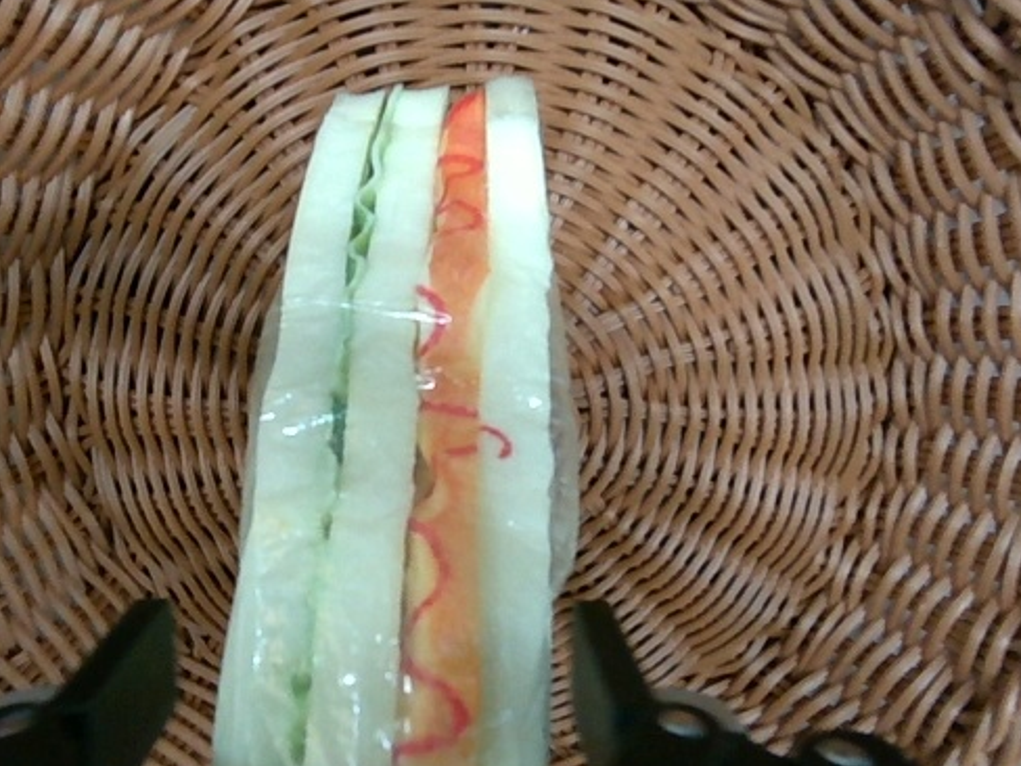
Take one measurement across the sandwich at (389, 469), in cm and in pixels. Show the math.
Real span: about 5.6 cm
Edges: (251, 453), (575, 492)
Apparent span = sqrt((575 - 251)^2 + (492 - 453)^2) = 326 px
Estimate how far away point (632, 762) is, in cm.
10.0
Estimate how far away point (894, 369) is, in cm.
21.3
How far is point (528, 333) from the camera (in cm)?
14.5
